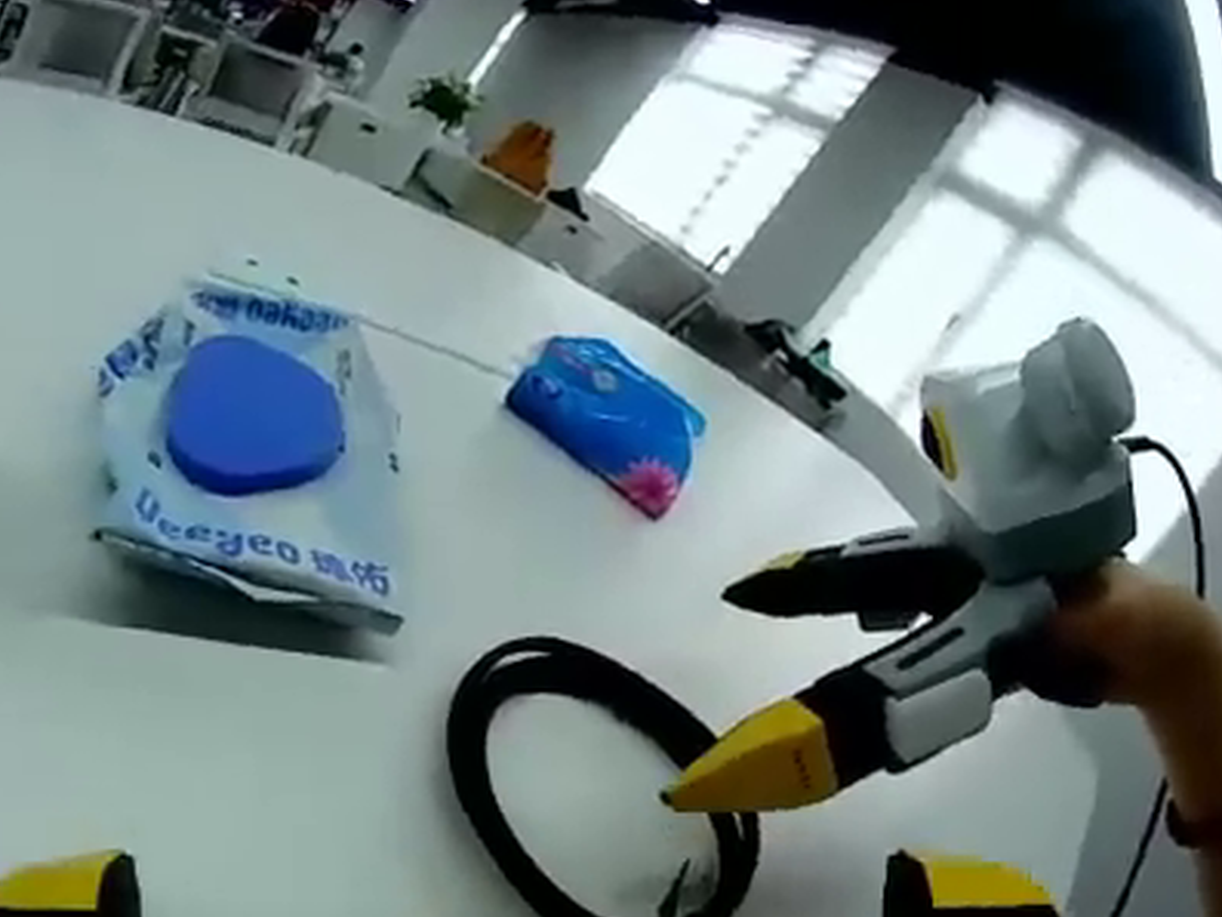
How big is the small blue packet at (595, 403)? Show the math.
Actual size ≈ 12.7 cm
Opposite edges: (536, 357), (687, 474)
Apparent size = √((687 − 536)² + (474 − 357)²) = 191 px
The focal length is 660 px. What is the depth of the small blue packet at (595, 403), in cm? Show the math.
Distance from the camera = focal length × actual size / apparent size = 660 × 12.7 / 191 = 43.9 cm
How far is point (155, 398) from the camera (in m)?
0.201
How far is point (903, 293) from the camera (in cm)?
225.1
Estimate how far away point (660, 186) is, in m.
3.534
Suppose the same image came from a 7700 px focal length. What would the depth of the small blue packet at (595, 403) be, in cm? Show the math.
Distance from the camera = focal length × actual size / apparent size = 7700 × 12.7 / 191 = 512.0 cm
